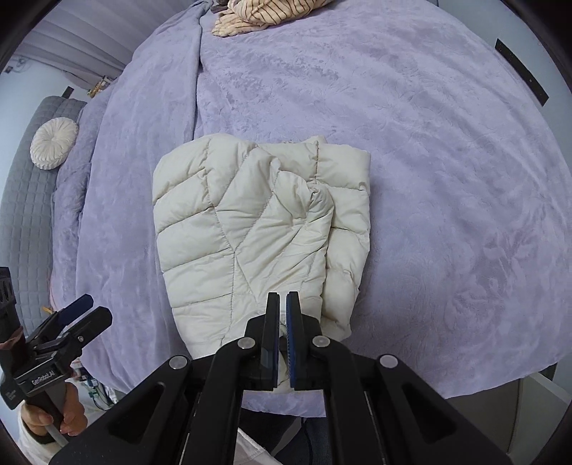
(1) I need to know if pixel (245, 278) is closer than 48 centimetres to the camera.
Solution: yep
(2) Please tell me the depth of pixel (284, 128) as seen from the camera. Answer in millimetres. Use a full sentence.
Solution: From where the picture was taken, pixel (284, 128) is about 276 millimetres away.
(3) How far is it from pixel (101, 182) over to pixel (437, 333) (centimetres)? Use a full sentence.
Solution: Going straight from pixel (101, 182) to pixel (437, 333) covers 89.3 centimetres.
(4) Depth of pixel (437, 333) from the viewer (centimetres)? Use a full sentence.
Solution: Along the camera's viewing axis, pixel (437, 333) is 21.2 centimetres out.
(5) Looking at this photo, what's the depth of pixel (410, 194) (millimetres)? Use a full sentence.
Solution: Pixel (410, 194) sits 220 millimetres from the camera.
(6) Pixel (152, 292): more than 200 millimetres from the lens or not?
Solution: yep
